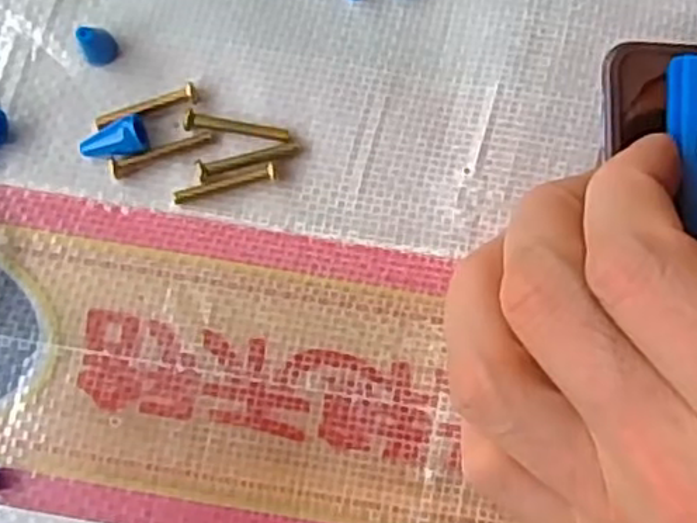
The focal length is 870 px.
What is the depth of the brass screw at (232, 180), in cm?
21.8
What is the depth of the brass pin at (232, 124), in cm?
22.0
